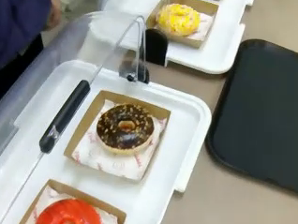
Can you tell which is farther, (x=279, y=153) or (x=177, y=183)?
(x=279, y=153)

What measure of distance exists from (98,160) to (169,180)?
117 millimetres

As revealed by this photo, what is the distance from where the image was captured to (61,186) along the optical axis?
477 mm

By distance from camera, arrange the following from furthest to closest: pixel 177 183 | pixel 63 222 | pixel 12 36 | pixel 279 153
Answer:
pixel 12 36 → pixel 279 153 → pixel 177 183 → pixel 63 222

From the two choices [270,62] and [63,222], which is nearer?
[63,222]

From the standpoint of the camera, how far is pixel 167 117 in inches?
22.76

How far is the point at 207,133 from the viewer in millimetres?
572

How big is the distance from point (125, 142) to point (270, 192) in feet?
0.817

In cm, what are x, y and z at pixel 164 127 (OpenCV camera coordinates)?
(2.6, 2.6, 56.7)

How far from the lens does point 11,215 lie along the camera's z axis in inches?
18.60

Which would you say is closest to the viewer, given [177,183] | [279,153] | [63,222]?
[63,222]

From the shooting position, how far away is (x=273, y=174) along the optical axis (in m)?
0.539

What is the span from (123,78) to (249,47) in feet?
1.005

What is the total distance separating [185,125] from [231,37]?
10.79 inches

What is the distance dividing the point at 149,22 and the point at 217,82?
0.201 m

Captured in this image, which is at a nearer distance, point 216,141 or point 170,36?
point 216,141

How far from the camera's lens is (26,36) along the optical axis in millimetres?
696

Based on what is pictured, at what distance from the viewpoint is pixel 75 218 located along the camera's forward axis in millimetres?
438

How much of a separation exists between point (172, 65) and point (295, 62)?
283 mm

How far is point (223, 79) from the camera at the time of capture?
2.179 feet

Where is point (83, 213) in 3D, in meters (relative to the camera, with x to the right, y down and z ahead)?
(-0.090, 0.138, 0.445)

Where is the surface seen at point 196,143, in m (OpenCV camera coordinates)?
(0.077, 0.050, 0.547)

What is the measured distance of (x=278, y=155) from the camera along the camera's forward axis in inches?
22.14
